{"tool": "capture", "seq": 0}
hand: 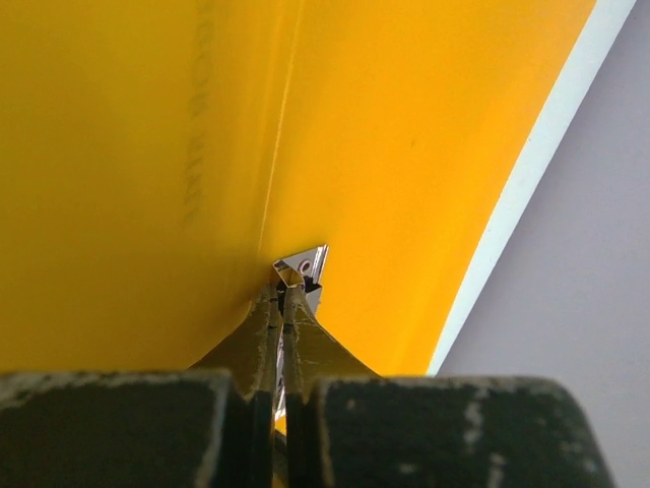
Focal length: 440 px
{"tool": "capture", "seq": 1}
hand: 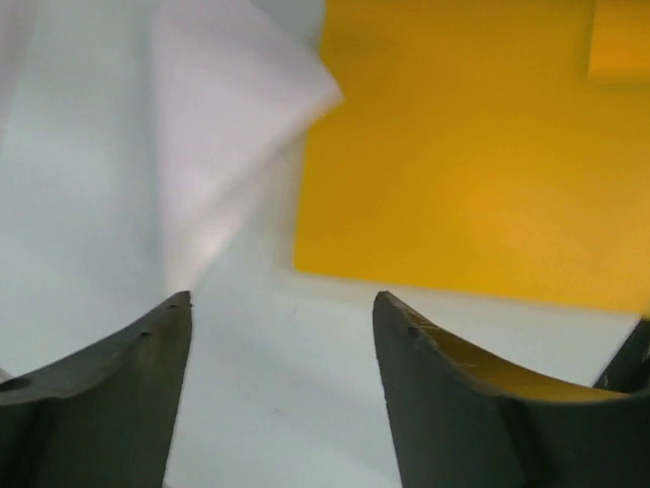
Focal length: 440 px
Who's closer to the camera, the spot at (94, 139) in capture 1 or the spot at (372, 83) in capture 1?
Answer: The spot at (372, 83) in capture 1.
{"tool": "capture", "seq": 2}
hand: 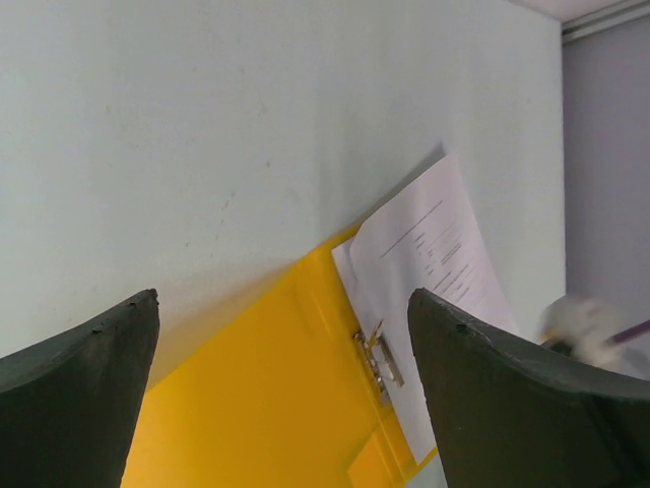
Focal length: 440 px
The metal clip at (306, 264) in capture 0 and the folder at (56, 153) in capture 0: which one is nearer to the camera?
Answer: The folder.
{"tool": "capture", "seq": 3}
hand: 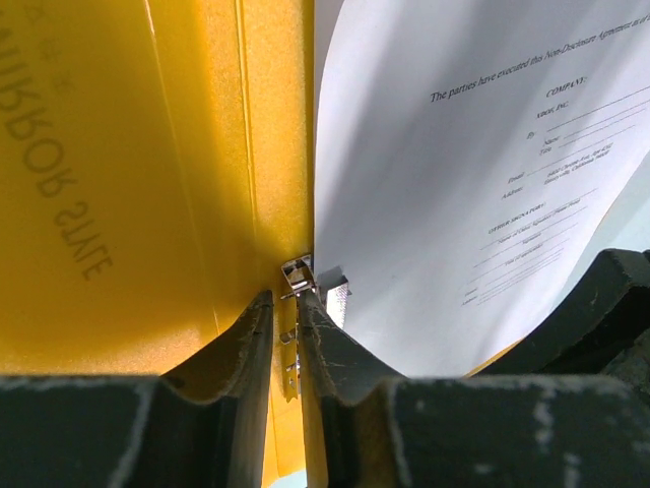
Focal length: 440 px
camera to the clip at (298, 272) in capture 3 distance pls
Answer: Around 14.0 cm.
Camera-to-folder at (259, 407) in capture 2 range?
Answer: Around 39.9 cm.
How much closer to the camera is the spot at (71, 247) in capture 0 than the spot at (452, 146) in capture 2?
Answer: 48.8 cm.
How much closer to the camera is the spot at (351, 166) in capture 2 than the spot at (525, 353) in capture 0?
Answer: 12.7 cm.
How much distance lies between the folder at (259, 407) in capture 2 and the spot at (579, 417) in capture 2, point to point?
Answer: Around 37.0 cm.
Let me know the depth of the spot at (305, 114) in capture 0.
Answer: Around 12.5 cm.
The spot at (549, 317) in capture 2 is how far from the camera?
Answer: Around 36.2 cm.
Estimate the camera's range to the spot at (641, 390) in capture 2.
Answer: Around 6.9 cm.
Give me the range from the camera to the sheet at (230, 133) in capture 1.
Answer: Around 44.1 cm.
